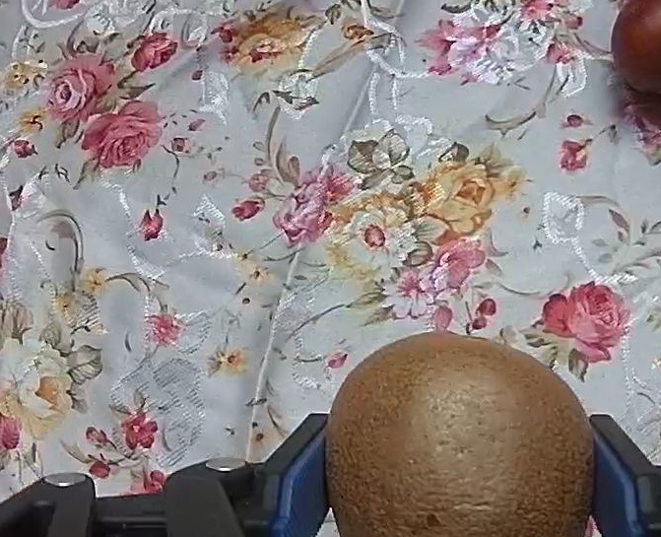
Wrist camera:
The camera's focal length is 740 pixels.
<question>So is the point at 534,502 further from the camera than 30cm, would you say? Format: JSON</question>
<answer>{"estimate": false}</answer>
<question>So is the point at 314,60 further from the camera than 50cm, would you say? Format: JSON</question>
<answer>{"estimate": false}</answer>
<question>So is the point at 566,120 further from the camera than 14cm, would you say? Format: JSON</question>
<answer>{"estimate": true}</answer>
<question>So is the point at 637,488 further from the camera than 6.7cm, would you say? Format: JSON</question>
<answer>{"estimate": true}</answer>
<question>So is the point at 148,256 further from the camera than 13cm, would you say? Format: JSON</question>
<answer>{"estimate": true}</answer>
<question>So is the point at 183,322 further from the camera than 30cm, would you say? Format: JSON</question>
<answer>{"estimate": false}</answer>
